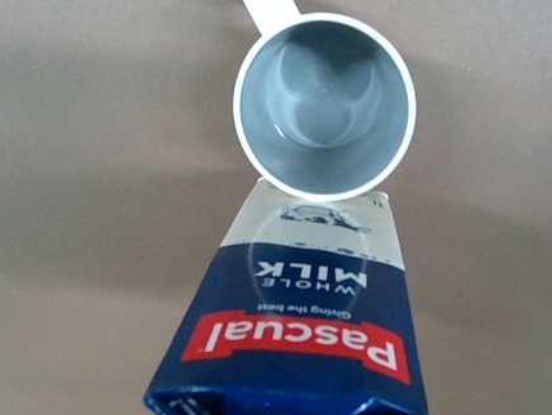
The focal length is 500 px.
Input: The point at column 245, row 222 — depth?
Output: Its depth is about 18.9cm.
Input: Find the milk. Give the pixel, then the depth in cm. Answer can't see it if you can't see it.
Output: column 300, row 329, 12.8cm
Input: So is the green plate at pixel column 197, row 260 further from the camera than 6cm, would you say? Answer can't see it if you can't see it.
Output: can't see it
